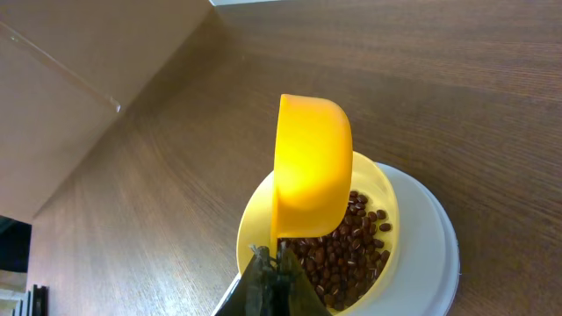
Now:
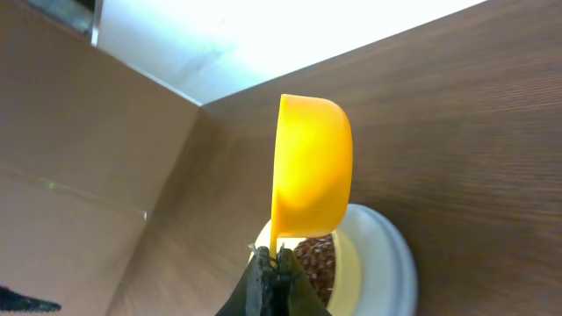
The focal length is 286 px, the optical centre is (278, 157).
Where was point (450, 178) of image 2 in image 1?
[536, 177]
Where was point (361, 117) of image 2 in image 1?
[426, 71]
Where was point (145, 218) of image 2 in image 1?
[117, 111]
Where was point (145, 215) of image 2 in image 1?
[118, 108]
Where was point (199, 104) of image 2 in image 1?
[214, 3]
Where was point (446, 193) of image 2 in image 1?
[525, 193]
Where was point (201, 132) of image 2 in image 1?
[207, 36]
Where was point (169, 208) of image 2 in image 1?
[148, 108]
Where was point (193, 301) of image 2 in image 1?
[155, 215]
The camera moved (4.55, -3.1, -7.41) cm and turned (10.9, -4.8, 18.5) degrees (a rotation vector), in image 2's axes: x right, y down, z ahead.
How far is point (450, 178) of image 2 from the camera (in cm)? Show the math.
In image 1: (536, 177)
Lens distortion: small
Without the rotation = (536, 177) rotated by (-10.9, 4.8, -18.5) degrees = (585, 140)
Shift in x = 585 − 450 = 135 px
Pixels from centre = 585 − 278 = 307 px
Depth = (focal length × move right − pixels from centre × move ahead) / shift = (286 × 4.55 − 307 × (-7.41)) / 135 = (1301.3 − (-2274.87)) / 135 = 3576.17 / 135 = 26.5 cm
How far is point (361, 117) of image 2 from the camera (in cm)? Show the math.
In image 1: (426, 71)
Lens distortion: small
Without the rotation = (426, 71) rotated by (-10.9, 4.8, -18.5) degrees = (422, 79)
Shift in x = 422 − 361 = 61 px
Pixels from centre = 422 − 278 = 144 px
Depth = (focal length × move right − pixels from centre × move ahead) / shift = (286 × 4.55 − 144 × (-7.41)) / 61 = (1301.3 − (-1067.04)) / 61 = 2368.34 / 61 = 38.8 cm
